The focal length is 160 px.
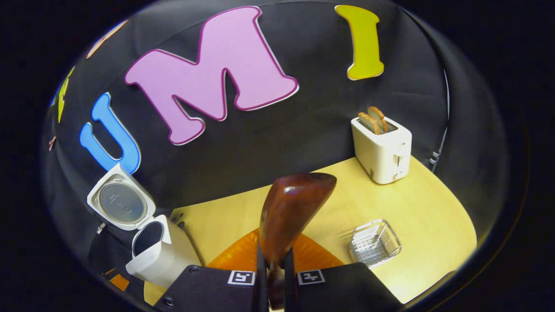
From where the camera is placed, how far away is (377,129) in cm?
37.7

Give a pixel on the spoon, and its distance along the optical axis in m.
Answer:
(293, 211), 0.066 m

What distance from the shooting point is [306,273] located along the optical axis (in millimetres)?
59

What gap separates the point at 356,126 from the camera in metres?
0.449

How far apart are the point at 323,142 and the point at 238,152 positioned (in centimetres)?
27.0

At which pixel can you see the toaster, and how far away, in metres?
[382,148], 0.339 metres

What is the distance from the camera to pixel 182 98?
29.0cm

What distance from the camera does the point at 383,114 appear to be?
45.6cm

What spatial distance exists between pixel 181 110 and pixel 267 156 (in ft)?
0.963

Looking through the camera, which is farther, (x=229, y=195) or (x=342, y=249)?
(x=229, y=195)

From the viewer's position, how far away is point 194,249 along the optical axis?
0.410 metres

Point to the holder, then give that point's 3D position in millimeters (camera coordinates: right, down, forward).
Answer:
(373, 243), at (212, 209, 243)

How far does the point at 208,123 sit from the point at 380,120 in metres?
0.482

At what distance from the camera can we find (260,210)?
505mm

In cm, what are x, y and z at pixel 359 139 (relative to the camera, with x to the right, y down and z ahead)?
(26.6, -6.4, 46.1)

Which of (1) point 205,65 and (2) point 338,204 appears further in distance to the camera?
(2) point 338,204

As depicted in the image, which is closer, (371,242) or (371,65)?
(371,242)

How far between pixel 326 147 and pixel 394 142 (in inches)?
9.36

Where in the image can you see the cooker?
[156,245]

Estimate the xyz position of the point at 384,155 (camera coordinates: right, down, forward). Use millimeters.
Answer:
(279, -5, 343)

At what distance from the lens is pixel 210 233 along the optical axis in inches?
18.62
